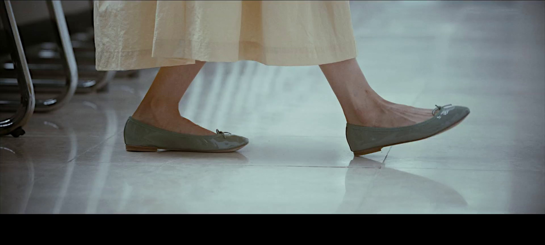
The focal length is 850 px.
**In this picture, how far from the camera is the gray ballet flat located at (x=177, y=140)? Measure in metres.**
1.7

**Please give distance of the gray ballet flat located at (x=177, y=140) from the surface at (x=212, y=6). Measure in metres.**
0.4

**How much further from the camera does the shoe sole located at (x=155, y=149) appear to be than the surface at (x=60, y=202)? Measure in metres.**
0.3

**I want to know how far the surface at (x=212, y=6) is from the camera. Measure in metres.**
1.4

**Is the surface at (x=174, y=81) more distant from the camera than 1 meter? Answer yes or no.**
yes

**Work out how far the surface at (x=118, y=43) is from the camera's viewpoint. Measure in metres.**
1.5

